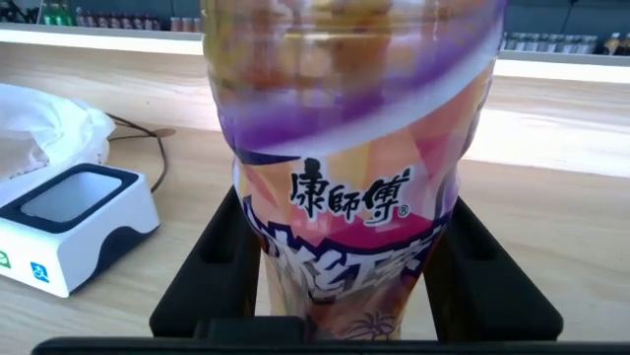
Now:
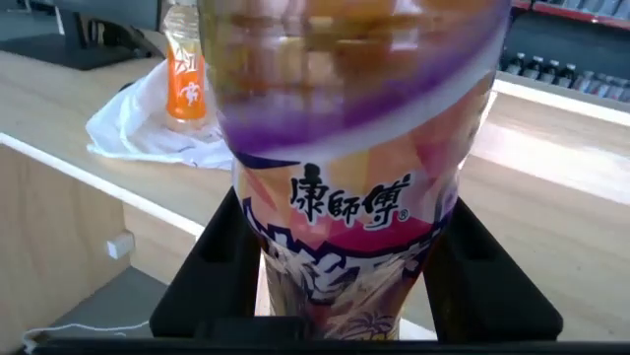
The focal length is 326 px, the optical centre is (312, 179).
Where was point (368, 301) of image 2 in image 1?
on the gripper
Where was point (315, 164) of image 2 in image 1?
moved
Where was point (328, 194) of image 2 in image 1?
moved
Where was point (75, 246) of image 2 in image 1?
out of view
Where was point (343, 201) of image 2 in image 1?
moved
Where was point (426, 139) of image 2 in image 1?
on the gripper
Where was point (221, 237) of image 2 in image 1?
on the gripper
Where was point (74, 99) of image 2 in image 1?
out of view
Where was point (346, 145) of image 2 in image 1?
moved
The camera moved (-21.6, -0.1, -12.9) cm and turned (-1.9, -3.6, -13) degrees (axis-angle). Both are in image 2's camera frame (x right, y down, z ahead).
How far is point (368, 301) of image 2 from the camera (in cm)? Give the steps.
In image 1: it moves with the camera, so can't triangulate
Depth: about 9.1 cm
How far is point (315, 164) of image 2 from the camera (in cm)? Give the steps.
In image 1: it moved, so can't triangulate
Depth: about 6.7 cm
